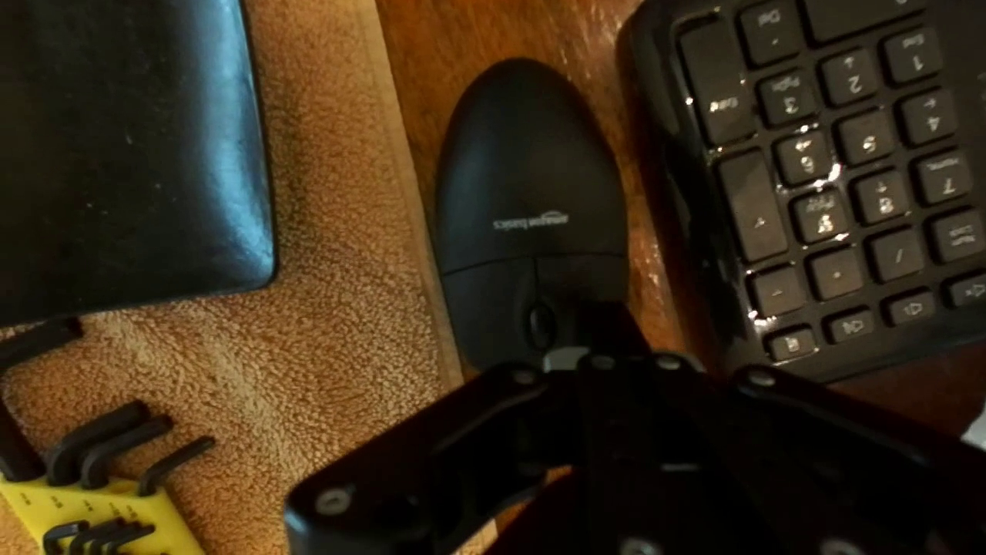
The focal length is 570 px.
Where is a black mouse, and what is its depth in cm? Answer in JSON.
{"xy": [531, 193], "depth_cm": 16.7}
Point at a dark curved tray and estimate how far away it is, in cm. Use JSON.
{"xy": [131, 154], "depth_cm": 18.0}
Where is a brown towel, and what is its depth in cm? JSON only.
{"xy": [331, 270], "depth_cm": 19.8}
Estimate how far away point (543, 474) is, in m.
0.125
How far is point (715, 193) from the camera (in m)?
0.176
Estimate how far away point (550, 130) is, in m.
0.170
